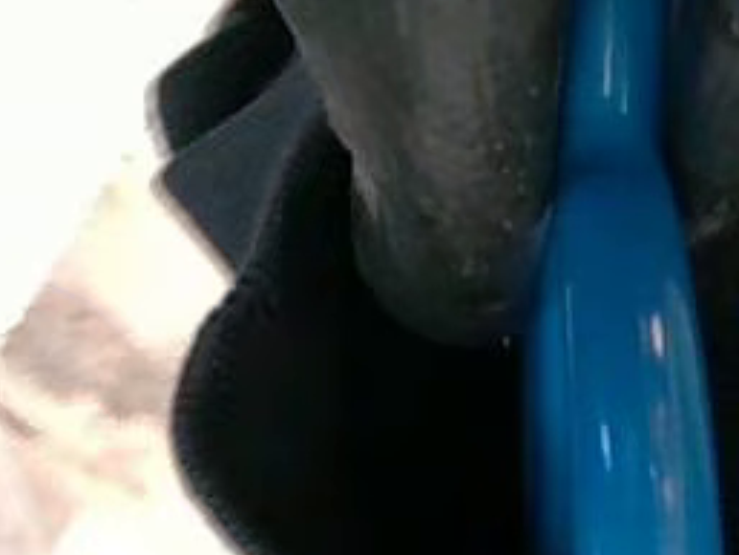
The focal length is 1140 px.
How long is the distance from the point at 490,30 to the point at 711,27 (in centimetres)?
1.2

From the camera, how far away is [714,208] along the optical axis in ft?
0.233

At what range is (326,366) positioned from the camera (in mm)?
85

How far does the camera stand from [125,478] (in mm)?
1112

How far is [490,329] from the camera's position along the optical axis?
0.265ft

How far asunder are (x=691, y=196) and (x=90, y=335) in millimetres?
978

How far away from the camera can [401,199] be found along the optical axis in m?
0.072

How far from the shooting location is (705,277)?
0.077 m

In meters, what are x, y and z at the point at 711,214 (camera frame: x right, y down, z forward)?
(0.022, -0.004, 0.072)

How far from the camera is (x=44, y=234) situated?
0.961 m

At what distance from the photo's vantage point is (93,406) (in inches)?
41.86

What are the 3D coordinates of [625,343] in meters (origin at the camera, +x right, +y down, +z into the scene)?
(0.015, 0.004, 0.065)

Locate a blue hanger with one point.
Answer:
(622, 524)
